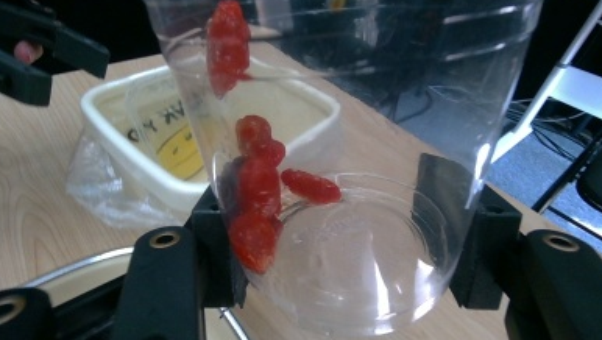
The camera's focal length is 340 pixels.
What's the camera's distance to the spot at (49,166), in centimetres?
39

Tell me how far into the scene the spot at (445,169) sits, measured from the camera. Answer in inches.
2

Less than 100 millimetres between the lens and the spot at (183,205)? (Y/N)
N.

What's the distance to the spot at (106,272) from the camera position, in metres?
0.18

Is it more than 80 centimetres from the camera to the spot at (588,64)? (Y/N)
Y.

